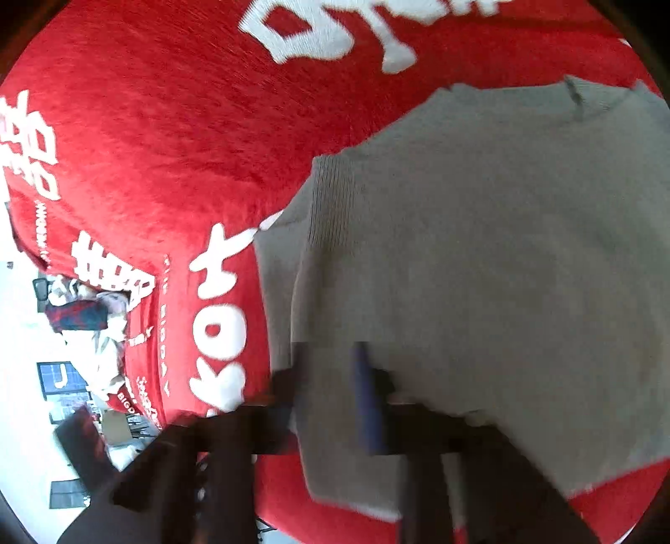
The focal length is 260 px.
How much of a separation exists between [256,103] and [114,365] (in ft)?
3.811

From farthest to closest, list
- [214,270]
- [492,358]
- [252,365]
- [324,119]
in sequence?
1. [214,270]
2. [252,365]
3. [324,119]
4. [492,358]

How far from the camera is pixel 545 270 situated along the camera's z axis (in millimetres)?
112

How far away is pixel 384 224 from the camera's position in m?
0.168

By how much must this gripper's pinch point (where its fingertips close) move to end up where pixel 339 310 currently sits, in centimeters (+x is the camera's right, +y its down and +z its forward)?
(0.7, -2.0, 4.1)

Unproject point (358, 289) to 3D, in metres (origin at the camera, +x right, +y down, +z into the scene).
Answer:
(0.020, 0.003, 0.167)

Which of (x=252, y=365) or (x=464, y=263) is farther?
(x=252, y=365)

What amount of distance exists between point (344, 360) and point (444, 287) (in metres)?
0.078

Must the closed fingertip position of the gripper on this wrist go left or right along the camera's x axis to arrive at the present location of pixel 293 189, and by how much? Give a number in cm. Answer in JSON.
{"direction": "left", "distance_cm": 3.6}

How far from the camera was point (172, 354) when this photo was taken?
0.411m

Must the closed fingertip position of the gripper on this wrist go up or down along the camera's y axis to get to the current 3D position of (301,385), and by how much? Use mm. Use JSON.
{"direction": "down", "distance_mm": 34}

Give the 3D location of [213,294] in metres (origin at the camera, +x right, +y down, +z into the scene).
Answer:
(-0.151, 0.013, 0.317)

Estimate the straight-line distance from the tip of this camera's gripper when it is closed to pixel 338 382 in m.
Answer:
0.044

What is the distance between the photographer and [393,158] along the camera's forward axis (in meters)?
0.172

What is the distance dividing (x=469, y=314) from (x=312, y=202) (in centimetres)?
12.6

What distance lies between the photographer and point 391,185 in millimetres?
170

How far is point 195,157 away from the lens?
0.215 m

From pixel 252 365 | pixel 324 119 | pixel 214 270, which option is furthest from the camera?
pixel 214 270

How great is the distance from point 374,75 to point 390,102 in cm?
3.1

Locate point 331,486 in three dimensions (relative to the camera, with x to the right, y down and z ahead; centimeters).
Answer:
(0.2, 14.8, 14.7)

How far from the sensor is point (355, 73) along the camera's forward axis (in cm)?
14.2

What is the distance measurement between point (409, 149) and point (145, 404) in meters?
0.950

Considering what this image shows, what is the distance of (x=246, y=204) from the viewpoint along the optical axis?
0.289 metres

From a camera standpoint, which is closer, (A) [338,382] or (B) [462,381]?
(B) [462,381]

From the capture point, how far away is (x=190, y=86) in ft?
0.441

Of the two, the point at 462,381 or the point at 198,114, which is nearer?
the point at 462,381

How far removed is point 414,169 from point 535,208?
89mm
